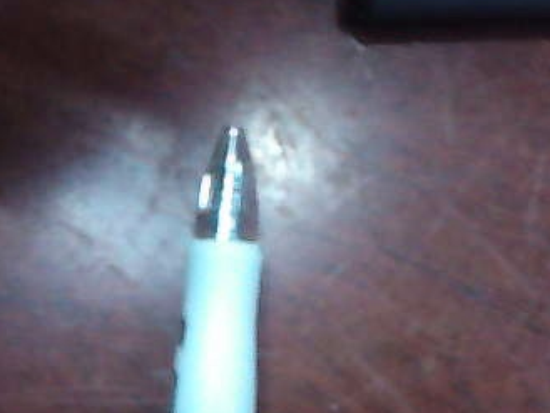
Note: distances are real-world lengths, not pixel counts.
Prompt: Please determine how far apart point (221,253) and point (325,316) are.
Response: 0.8 inches

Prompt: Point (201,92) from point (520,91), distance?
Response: 1.9 inches

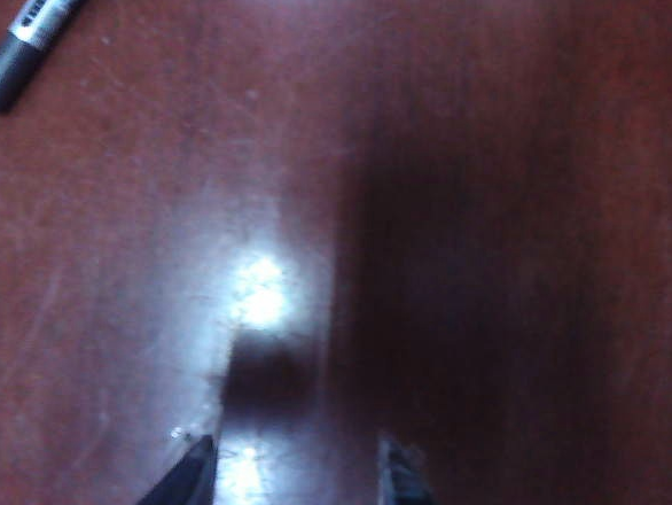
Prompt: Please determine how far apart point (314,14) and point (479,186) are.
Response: 2.8 inches

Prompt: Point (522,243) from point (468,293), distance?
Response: 0.8 inches

